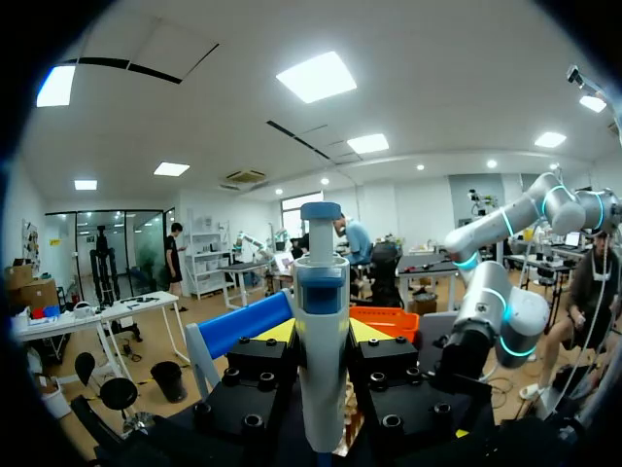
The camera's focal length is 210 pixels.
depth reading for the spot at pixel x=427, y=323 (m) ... 0.76
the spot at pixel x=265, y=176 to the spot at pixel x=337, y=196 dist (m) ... 2.25
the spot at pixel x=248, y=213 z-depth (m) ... 5.70
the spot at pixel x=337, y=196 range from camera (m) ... 5.83
